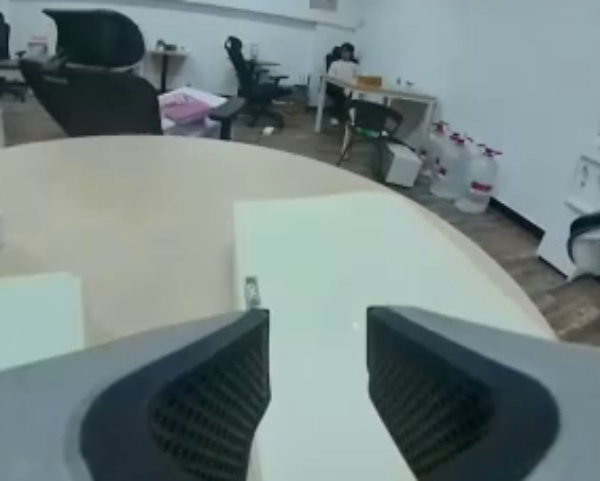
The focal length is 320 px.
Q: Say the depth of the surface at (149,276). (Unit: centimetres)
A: Roughly 34 cm from the viewpoint.
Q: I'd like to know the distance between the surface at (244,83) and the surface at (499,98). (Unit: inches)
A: Looks like 107 in.
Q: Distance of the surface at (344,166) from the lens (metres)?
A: It's about 2.91 m away.
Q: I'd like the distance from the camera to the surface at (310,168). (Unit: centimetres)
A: 69 cm or so.
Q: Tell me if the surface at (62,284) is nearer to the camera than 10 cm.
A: no
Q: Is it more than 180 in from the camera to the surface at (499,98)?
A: no
